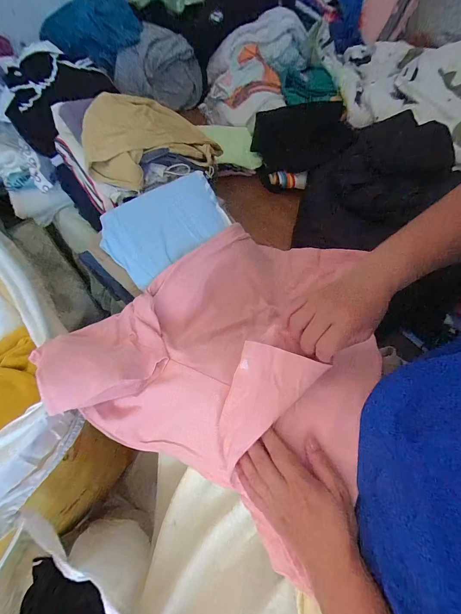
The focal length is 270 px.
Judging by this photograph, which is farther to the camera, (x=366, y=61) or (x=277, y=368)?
(x=366, y=61)

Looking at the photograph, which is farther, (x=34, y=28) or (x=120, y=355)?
(x=34, y=28)

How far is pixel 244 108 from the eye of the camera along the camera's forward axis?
952 mm

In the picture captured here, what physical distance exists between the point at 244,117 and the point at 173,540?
3.864 ft

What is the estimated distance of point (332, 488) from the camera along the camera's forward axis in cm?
28.5

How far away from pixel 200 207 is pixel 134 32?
78.4cm

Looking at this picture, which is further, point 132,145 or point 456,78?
point 456,78

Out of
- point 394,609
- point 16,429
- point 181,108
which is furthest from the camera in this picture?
point 181,108

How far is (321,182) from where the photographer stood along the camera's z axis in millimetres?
804

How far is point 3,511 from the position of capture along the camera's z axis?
31.1 centimetres

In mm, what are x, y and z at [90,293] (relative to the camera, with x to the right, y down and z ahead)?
(-455, -46, 894)

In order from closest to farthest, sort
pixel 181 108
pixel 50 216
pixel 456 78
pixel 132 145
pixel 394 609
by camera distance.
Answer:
pixel 394 609
pixel 132 145
pixel 50 216
pixel 456 78
pixel 181 108

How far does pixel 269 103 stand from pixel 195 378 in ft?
3.238

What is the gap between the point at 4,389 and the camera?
428 millimetres

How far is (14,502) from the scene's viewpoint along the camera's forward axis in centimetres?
32.1

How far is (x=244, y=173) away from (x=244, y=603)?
0.906m

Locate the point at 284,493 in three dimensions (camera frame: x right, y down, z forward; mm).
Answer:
(56, 195, 287)

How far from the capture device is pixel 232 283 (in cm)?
49.4

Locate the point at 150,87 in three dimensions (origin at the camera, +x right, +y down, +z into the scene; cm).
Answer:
(-27.6, -75.9, 95.1)

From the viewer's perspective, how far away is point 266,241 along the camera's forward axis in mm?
847

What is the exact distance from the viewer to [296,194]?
0.835 m

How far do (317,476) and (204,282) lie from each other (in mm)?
312

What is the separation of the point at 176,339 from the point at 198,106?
980mm
